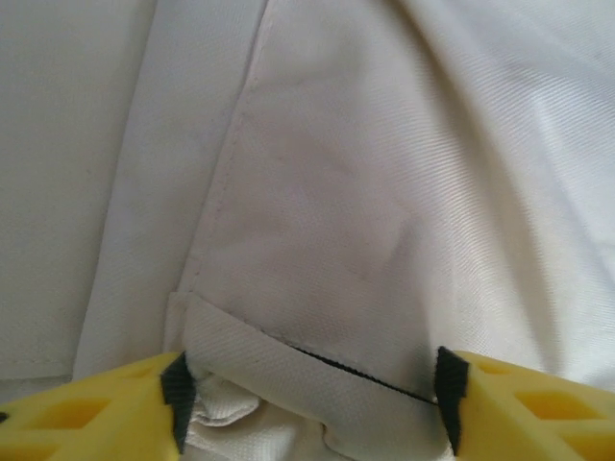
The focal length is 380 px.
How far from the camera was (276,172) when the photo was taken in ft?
0.35

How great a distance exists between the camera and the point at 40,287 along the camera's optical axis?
0.344 ft

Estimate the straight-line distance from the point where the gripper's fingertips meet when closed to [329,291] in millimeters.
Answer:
20

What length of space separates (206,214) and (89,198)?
3.8 cm

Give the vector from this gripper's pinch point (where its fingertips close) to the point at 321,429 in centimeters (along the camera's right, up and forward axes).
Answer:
(0.2, -1.5, 0.1)

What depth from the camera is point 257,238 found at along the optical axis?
0.10m

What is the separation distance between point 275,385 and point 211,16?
0.340 ft

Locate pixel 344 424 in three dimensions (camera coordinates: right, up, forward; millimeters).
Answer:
(9, -46, 89)

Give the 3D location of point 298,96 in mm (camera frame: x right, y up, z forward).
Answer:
(-3, 39, 109)

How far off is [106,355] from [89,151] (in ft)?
0.20

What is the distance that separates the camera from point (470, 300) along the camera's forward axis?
0.11 m

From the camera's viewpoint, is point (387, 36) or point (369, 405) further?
point (387, 36)

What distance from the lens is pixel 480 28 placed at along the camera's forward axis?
11.9 centimetres

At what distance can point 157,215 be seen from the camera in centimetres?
10.3

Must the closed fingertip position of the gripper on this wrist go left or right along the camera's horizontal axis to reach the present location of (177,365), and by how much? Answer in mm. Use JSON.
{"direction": "left", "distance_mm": 31}

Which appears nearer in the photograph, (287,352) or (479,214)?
(287,352)

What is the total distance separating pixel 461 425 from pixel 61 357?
0.10 meters

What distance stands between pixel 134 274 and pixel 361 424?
69 millimetres

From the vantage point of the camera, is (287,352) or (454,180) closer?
(287,352)

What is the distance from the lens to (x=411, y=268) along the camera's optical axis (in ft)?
0.33

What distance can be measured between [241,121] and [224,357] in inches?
2.49

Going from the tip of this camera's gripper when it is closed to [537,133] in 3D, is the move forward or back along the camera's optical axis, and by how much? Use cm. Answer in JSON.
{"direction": "forward", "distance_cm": 2.3}

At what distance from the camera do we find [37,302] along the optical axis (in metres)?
0.10

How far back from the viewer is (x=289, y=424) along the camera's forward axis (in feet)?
0.31

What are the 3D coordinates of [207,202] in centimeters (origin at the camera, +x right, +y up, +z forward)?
(-2.8, 0.8, 10.3)
